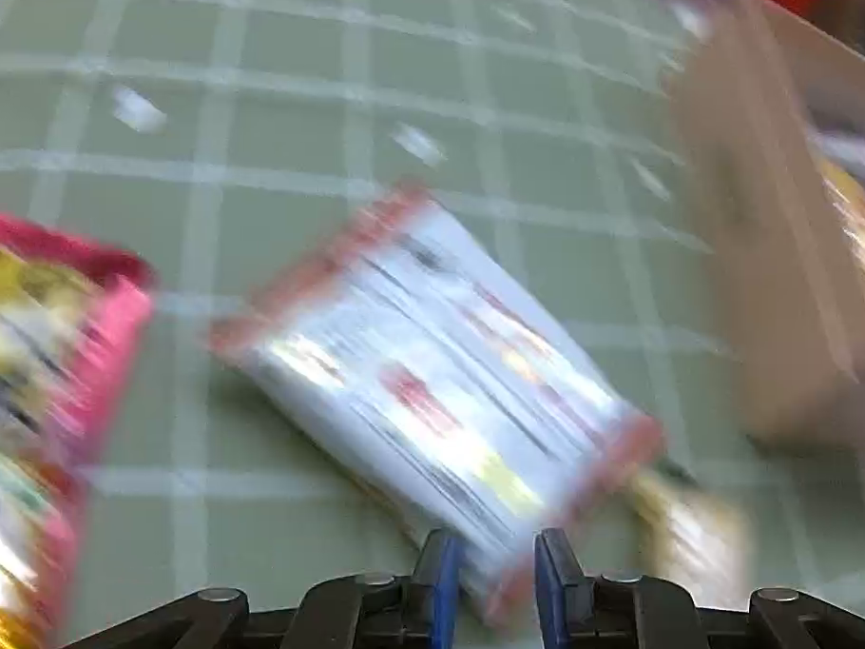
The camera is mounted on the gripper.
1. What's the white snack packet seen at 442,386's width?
10.0 centimetres
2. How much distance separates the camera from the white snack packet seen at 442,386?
18.9 centimetres
